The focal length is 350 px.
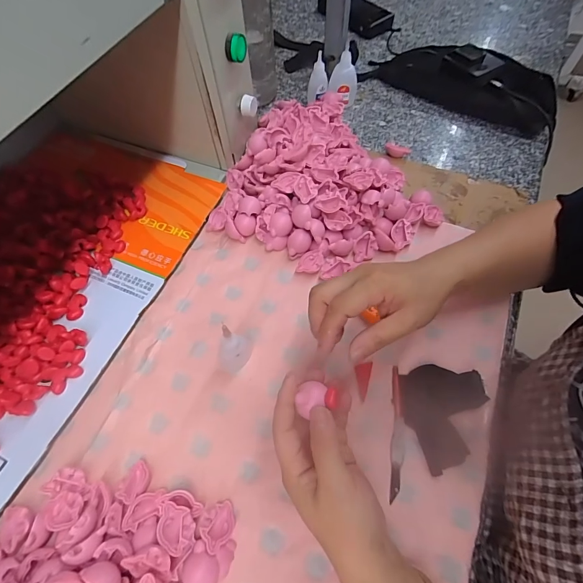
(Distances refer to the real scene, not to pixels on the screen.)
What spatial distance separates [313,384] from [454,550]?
183mm

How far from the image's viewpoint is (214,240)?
44.5 centimetres

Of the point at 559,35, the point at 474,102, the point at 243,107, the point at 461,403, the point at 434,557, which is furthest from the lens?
the point at 559,35

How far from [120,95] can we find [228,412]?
0.384m

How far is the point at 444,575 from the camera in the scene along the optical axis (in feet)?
0.919

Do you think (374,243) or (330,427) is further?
(374,243)

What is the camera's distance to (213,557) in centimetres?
27.4

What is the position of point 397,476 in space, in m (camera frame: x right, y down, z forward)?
(0.096, 0.167, 0.316)

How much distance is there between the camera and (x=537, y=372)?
0.288 m

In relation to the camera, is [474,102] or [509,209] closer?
[509,209]

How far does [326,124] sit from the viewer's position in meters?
0.508

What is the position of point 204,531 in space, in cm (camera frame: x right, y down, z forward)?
(-7.1, 19.4, 28.4)

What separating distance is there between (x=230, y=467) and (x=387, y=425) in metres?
0.156

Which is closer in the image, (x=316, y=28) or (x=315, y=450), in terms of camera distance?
(x=315, y=450)

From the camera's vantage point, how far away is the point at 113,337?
1.221 feet

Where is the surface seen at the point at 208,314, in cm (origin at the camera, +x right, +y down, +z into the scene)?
(-9.5, 2.6, 39.8)

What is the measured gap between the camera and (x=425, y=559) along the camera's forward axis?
0.285 metres

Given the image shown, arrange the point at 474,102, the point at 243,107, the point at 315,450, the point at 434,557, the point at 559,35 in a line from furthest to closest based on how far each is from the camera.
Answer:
the point at 559,35
the point at 474,102
the point at 243,107
the point at 434,557
the point at 315,450

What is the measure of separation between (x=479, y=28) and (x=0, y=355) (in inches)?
35.82

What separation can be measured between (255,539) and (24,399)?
0.250m

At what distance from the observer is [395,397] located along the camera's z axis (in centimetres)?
34.5

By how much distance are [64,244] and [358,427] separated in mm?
402

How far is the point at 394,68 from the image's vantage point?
59.9 centimetres
